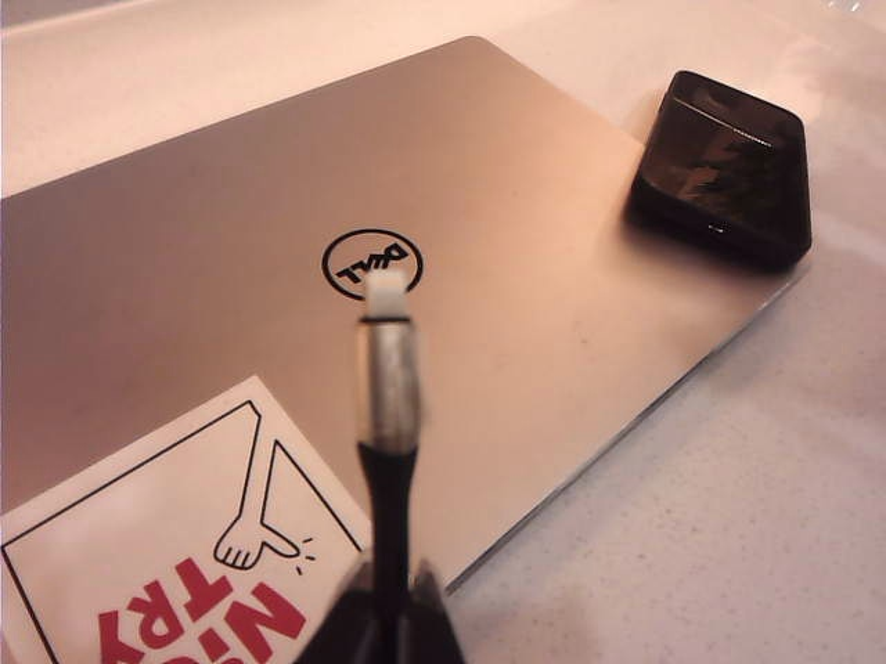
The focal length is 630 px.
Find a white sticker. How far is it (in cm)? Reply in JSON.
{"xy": [204, 545], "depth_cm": 18.0}
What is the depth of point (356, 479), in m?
0.197
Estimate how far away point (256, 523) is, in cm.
18.5
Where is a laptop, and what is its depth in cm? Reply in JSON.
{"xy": [183, 269], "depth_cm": 24.0}
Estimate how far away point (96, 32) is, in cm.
36.5
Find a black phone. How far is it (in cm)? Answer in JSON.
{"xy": [721, 179], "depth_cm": 29.6}
